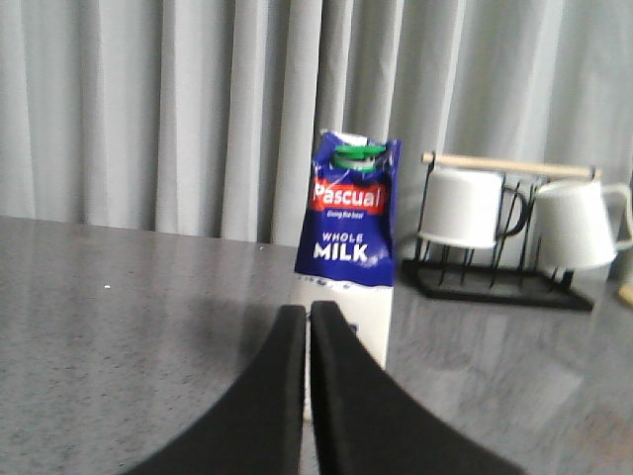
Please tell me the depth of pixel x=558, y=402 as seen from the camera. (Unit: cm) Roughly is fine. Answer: Pixel x=558, y=402 sits about 41cm away.
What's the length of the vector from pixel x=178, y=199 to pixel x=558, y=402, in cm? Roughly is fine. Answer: About 58cm.
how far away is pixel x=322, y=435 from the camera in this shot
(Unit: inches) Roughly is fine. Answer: About 3in.
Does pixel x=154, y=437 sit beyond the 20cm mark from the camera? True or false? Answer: true
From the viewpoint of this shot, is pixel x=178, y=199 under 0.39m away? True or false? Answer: false
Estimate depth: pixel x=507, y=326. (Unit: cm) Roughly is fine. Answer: Its depth is about 57cm.
